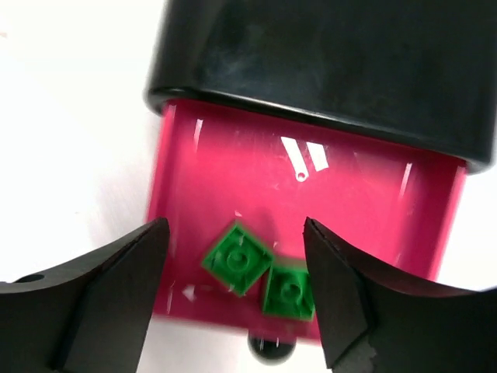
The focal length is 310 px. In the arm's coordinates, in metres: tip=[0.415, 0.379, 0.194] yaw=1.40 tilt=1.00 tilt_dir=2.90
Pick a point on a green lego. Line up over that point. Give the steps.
Green lego: pixel (238, 259)
Spot straight below the gripper: (231, 225)
Offset right in the image ≈ 0.005 m
Offset up in the image ≈ -0.021 m
Image right, in the arm's axes = (cos(yaw), sin(yaw)) = (cos(1.40), sin(1.40)) = (0.170, 0.985)
Image up, in the arm's axes = (-sin(yaw), cos(yaw)) = (-0.985, 0.170)
Move = offset right * image right + offset up * image up = 0.005 * (0.170, 0.985) + (-0.021) * (-0.985, 0.170) = (0.022, 0.001) m
Target = tip + move = (0.415, 0.379) + (0.022, 0.001) = (0.437, 0.380) m
Distance to move = sqrt(0.022^2 + 0.001^2) = 0.022 m
Lined up before the move (within 0.02 m)? 0.022 >= 0.02, so no
